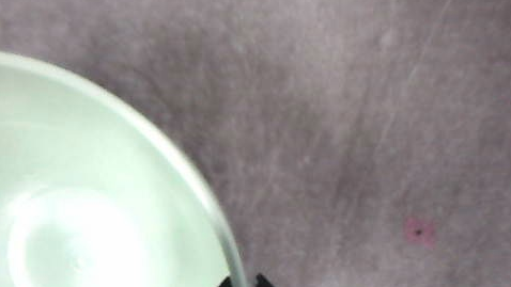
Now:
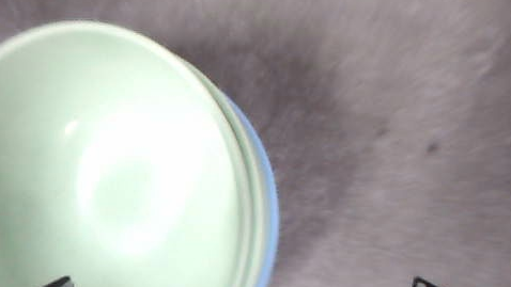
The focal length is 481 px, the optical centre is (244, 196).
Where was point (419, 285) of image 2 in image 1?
on the gripper
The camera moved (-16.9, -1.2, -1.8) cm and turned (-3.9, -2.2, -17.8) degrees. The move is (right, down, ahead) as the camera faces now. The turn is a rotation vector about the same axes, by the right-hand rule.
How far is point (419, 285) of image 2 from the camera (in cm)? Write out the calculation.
In image 1: it moves with the camera, so can't triangulate
Depth: about 12.9 cm
